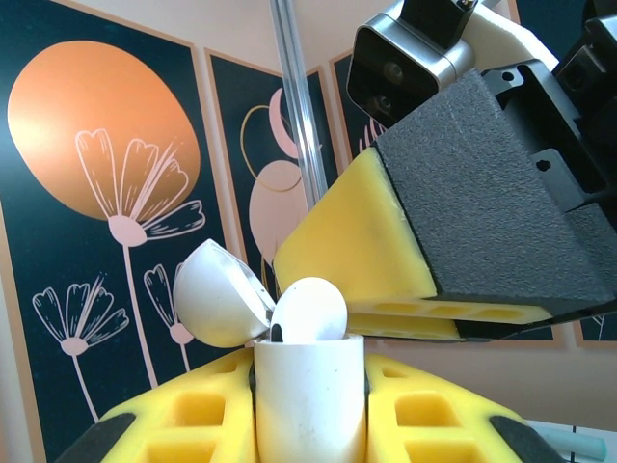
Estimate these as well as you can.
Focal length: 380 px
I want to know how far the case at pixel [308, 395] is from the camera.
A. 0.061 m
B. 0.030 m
A. 0.061 m
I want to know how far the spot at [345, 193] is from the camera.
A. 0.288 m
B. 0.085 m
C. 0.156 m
B. 0.085 m
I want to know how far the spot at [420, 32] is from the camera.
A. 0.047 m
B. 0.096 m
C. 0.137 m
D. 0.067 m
C. 0.137 m
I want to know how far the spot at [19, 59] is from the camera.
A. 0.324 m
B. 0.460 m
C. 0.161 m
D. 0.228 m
B. 0.460 m
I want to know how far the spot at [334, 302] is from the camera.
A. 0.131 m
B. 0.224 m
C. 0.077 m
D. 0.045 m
C. 0.077 m
